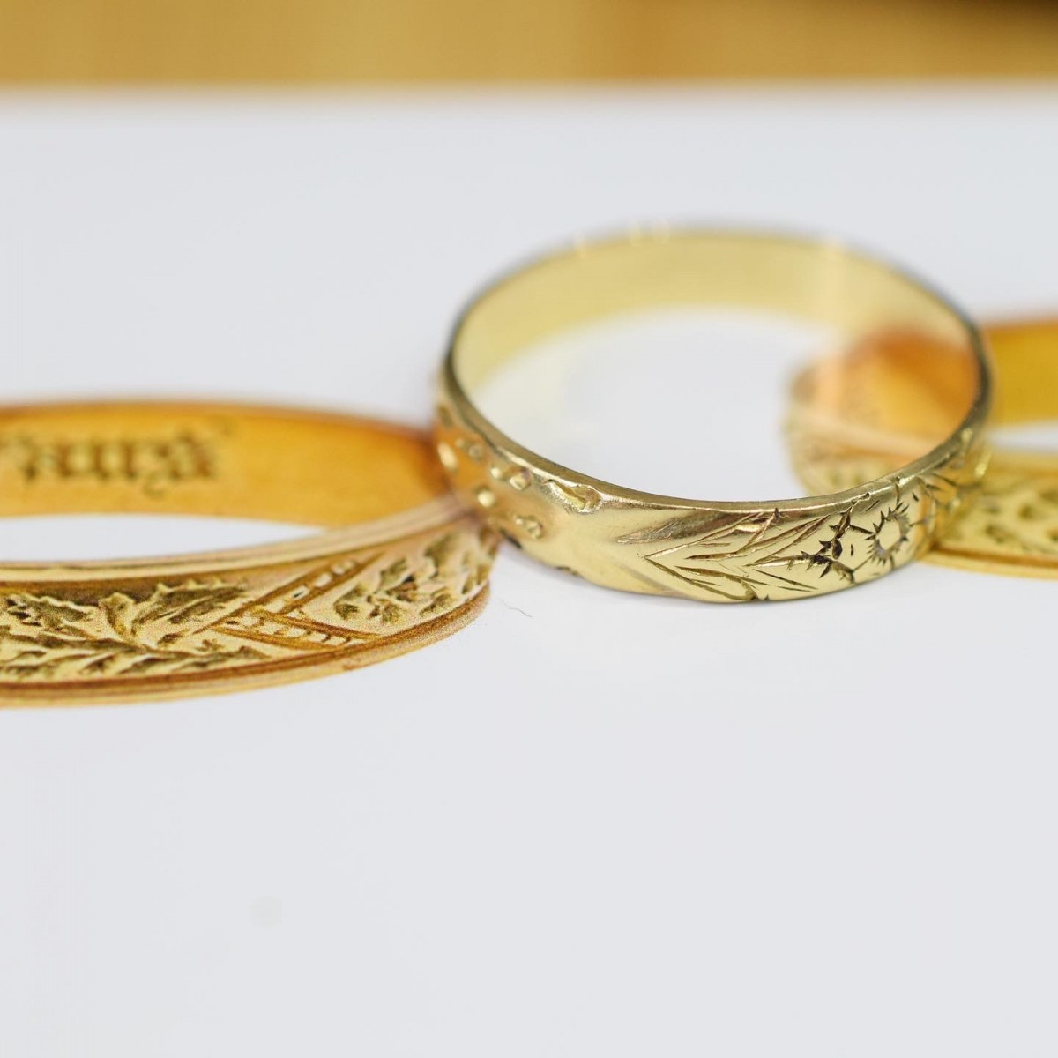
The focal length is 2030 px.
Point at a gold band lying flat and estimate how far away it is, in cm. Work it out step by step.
Pixel: (687, 525)
Edge pixels: (441, 406), (979, 444)
Size in pixels = √((979 − 441)² + (444 − 406)²) = 539 px
Real size ≈ 2.0 cm
Depth = focal length × real size ÷ size in pixels = 2030 × 2.0 ÷ 539 = 7.5 cm
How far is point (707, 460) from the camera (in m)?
0.079
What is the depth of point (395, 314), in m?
0.085
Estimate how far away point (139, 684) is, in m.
0.069
